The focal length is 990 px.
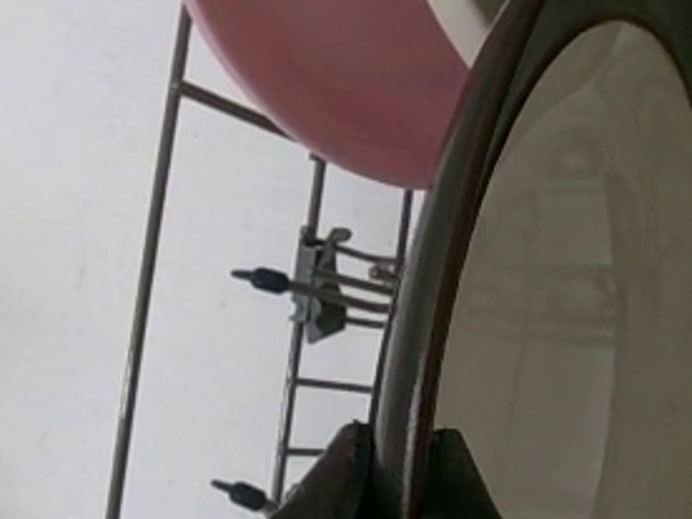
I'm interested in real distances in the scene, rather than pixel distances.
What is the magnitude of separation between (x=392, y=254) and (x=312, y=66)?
171 millimetres

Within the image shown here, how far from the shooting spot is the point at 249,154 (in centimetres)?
55.8

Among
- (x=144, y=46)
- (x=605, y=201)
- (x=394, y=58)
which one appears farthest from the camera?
(x=144, y=46)

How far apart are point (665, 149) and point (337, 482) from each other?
144mm

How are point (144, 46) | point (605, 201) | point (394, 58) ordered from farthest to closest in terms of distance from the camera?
point (144, 46) > point (394, 58) > point (605, 201)

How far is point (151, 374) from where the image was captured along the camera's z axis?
57.9 centimetres

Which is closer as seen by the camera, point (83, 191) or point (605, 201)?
point (605, 201)

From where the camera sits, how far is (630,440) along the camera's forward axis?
22.5cm

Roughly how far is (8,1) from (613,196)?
0.626 meters

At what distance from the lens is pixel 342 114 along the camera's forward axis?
330 mm

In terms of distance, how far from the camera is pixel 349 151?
0.326 meters

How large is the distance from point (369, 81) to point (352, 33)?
0.061 ft

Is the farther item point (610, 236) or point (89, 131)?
point (89, 131)

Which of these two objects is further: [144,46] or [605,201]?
[144,46]

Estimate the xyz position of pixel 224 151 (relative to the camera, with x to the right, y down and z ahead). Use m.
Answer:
(-0.067, -0.060, 0.570)

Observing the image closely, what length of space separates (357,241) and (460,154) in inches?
14.68

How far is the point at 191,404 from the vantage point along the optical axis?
1.818ft

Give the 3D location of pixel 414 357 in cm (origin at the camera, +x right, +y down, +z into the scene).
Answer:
(0.8, 1.2, 11.6)

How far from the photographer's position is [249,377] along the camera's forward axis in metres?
0.531

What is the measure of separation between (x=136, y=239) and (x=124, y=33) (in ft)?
0.447

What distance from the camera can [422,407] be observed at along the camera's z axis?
11.4 cm

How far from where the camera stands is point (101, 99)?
0.649 m

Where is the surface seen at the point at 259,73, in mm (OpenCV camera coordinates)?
(-26, -57, 311)
